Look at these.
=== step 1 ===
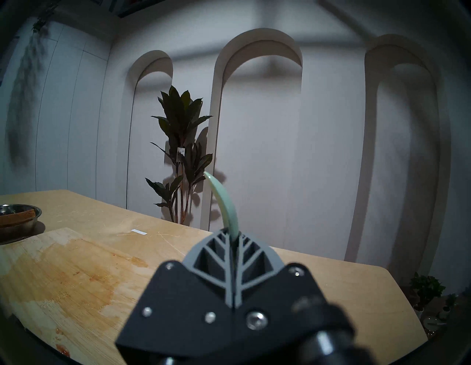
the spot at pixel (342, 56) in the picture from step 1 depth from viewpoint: 123 cm
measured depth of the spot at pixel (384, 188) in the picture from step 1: 134 cm
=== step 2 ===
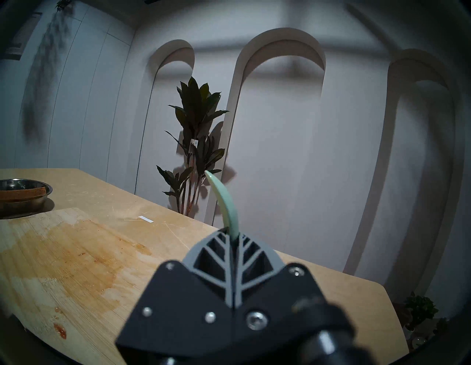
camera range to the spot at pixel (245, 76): 176 cm
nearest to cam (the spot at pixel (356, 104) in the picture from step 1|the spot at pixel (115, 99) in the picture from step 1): the spot at pixel (356, 104) in the picture from step 1
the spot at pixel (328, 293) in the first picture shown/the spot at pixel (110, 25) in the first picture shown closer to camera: the spot at pixel (328, 293) in the first picture shown
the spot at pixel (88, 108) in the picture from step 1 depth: 202 cm
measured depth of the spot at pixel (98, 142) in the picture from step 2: 219 cm
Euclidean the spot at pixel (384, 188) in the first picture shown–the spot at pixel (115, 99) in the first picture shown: 307 cm
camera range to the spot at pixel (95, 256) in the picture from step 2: 22 cm
